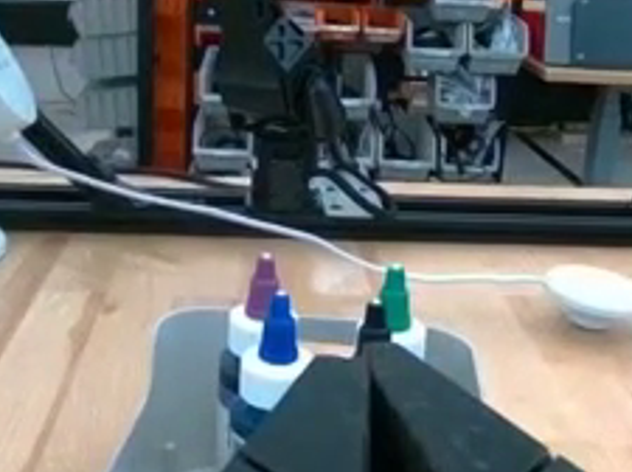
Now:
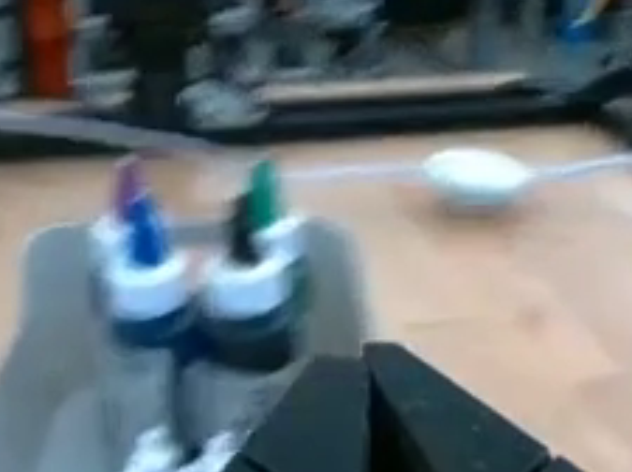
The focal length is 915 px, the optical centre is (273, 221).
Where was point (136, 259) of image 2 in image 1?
[268, 351]
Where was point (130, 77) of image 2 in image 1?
[248, 158]
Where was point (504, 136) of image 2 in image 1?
[626, 255]
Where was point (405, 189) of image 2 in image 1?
[522, 301]
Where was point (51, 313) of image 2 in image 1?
[176, 389]
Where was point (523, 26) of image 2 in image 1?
out of view
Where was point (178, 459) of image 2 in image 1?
out of view
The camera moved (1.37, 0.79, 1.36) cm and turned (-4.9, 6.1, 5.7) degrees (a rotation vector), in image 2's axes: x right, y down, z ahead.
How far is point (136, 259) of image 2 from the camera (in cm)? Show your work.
In image 1: (268, 351)
Lens distortion: small
With the camera's turn undone = (268, 351) rotated by (4.9, -6.1, -5.7) degrees = (180, 277)
Shift in x = 180 - 136 = 44 px
Pixels from centre = 180 - 273 = -93 px
Depth = (focal length × move right - pixels from centre × move ahead) / shift = (915 × 1.37 - (-93) × 1.36) / 44 = (1253.55 - (-126.48)) / 44 = 1380.03 / 44 = 31.4 cm
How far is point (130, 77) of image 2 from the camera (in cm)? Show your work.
In image 1: (248, 158)
Lens distortion: small
With the camera's turn undone = (248, 158) rotated by (4.9, -6.1, -5.7) degrees = (139, 86)
Shift in x = 139 - 130 = 9 px, too small to triangulate
Estimated depth ≈ 72.9 cm
